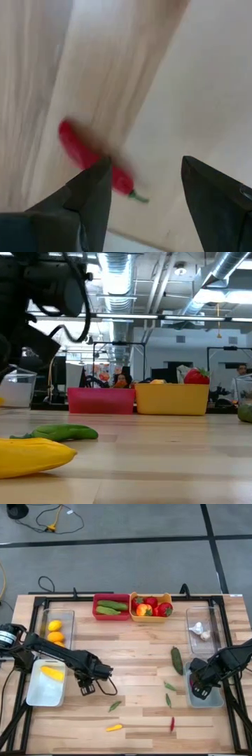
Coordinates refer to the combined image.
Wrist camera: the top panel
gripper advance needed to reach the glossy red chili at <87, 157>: 0.5 inches.
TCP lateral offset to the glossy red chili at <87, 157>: Left: 1.2 inches.
